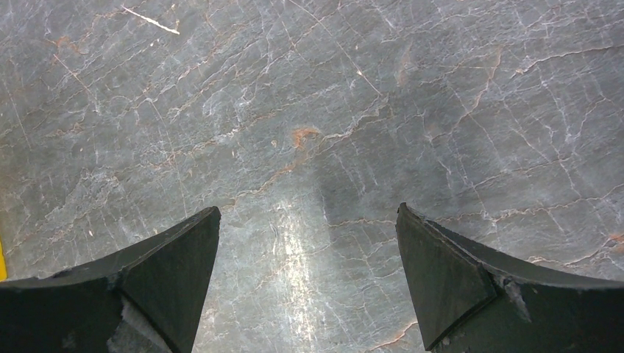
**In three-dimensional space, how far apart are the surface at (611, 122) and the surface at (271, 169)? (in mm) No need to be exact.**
190 millimeters.

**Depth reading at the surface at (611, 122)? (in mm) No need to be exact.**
159 millimeters.

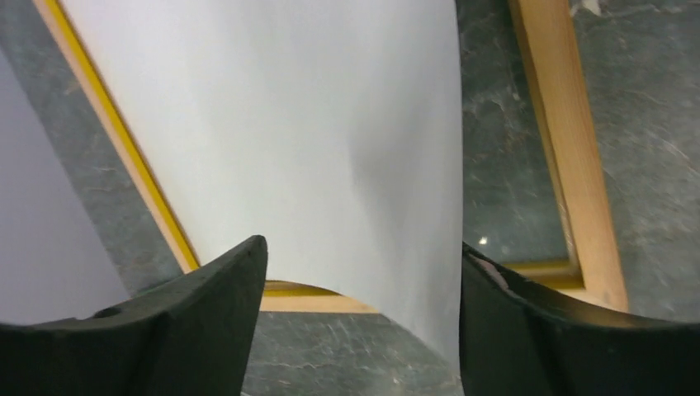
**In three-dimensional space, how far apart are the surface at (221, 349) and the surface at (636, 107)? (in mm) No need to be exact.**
177 millimeters.

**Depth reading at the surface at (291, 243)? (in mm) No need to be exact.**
273 millimeters.

